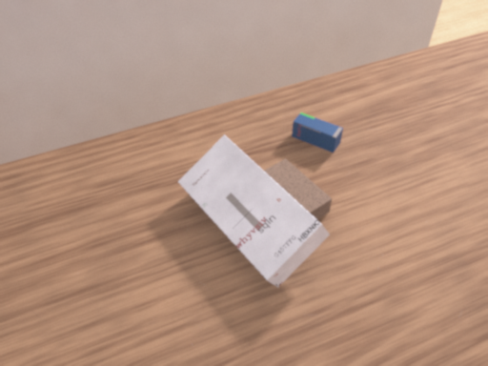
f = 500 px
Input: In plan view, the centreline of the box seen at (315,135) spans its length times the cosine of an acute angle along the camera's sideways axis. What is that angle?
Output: About 31 degrees.
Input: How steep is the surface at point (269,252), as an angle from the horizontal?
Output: About 28 degrees.
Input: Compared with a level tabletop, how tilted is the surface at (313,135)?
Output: About 90 degrees.
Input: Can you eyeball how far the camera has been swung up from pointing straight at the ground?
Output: About 43 degrees.
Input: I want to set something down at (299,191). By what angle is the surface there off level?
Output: About 0 degrees.
